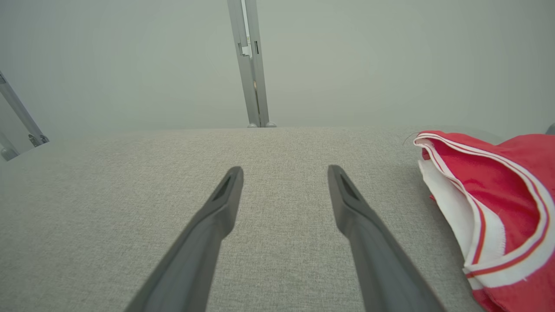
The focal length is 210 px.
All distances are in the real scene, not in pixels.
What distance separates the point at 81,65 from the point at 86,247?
0.789m

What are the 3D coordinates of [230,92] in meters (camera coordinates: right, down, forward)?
(-0.161, -0.205, 0.716)

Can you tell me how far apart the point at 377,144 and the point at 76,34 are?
0.937m

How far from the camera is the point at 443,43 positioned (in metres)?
0.568

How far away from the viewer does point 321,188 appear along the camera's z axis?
0.874ft

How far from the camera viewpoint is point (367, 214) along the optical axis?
0.253 feet

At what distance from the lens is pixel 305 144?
36.4 centimetres

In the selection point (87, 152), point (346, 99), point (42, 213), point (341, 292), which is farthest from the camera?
point (346, 99)

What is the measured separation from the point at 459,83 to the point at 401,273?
2.575 feet

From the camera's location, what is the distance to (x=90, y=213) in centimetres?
26.3

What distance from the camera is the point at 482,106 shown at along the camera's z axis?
2.086ft

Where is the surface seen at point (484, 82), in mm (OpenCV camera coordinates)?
(601, -209, 602)

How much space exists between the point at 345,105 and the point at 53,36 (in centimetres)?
98.6

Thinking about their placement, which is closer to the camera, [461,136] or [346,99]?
[461,136]

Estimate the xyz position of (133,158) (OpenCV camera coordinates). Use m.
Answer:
(-0.254, 0.008, 0.371)

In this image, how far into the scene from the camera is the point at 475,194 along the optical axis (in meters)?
0.196

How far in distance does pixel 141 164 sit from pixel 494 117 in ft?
3.143

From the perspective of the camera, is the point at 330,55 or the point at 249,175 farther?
the point at 330,55

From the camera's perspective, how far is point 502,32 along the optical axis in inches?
20.91

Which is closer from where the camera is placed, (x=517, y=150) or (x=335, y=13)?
(x=517, y=150)

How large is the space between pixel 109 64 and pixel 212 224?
0.890 metres

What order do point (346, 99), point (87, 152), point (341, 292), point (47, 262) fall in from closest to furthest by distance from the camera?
point (341, 292) → point (47, 262) → point (87, 152) → point (346, 99)

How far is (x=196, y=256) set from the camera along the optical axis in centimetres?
6.5
